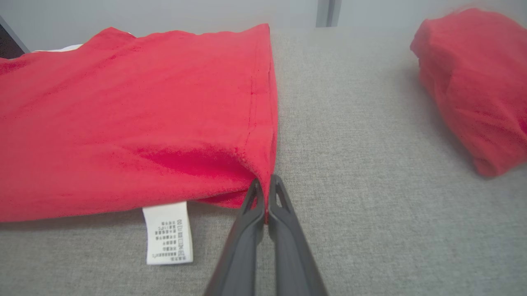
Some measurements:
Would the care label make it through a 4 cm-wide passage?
yes
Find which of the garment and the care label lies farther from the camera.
the garment
